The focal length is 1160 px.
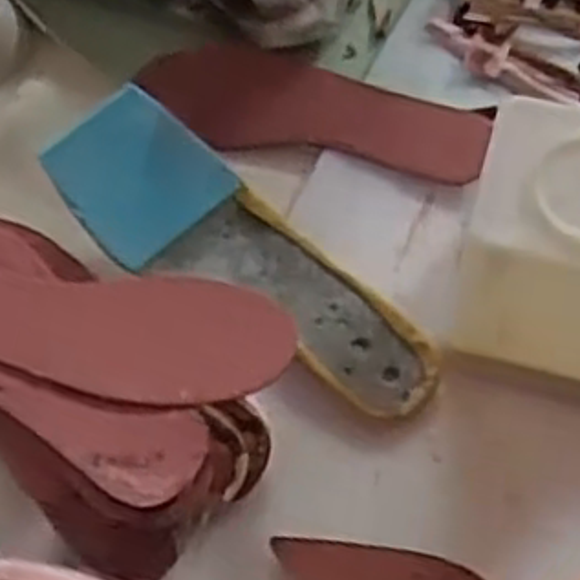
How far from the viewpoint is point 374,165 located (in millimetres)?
702

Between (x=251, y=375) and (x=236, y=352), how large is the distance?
14mm

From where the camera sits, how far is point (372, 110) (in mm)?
710

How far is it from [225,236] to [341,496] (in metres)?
0.175

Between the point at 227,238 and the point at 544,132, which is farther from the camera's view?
the point at 227,238

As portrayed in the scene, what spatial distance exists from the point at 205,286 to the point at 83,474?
0.383 ft

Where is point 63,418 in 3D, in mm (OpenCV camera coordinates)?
(-110, 62, 567)

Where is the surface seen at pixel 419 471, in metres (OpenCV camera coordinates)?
(0.066, 0.092, 0.596)

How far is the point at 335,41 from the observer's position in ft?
2.443

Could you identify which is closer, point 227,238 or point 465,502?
point 465,502

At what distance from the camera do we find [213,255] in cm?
67.6

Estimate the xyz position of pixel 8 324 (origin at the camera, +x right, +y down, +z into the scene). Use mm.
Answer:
(-144, 18, 594)

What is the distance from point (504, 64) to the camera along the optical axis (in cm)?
72.8

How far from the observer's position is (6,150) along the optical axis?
697mm

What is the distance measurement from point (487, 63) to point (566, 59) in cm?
5.0

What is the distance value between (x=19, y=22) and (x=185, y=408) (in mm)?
327

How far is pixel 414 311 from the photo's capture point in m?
0.632

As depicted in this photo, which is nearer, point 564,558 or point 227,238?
point 564,558

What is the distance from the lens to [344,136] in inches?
27.83

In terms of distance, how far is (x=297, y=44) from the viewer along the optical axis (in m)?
0.744

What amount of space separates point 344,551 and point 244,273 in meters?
0.170
